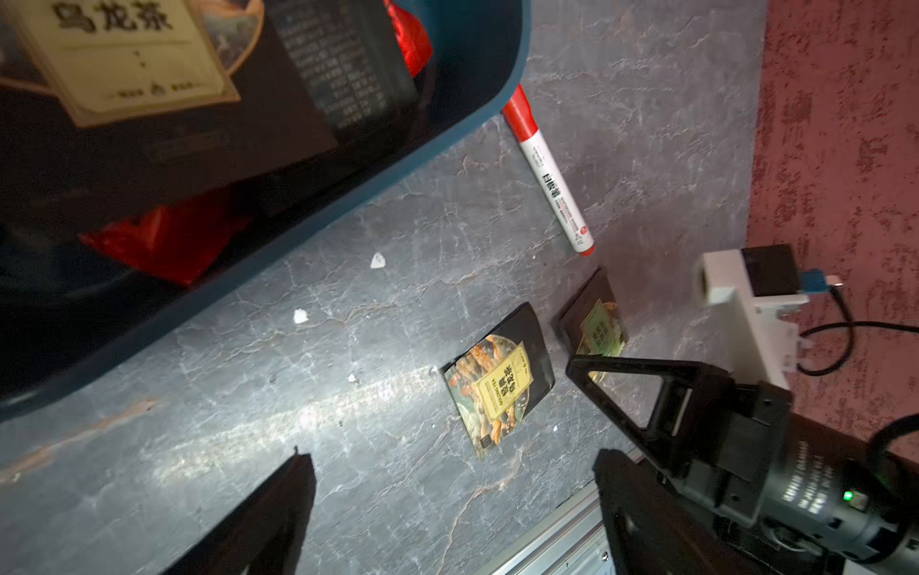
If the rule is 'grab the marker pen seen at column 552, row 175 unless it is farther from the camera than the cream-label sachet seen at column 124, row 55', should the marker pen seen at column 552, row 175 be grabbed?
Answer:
no
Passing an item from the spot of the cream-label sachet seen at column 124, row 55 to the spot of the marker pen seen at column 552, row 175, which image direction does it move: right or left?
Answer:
right
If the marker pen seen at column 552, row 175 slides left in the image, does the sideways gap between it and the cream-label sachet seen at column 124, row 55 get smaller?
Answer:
yes
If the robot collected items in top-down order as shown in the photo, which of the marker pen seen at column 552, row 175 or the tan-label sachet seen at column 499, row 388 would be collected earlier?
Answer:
the marker pen
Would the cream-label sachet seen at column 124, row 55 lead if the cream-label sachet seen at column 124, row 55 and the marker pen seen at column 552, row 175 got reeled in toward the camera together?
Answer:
yes
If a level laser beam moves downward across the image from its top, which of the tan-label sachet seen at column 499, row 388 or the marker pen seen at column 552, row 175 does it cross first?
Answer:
the marker pen
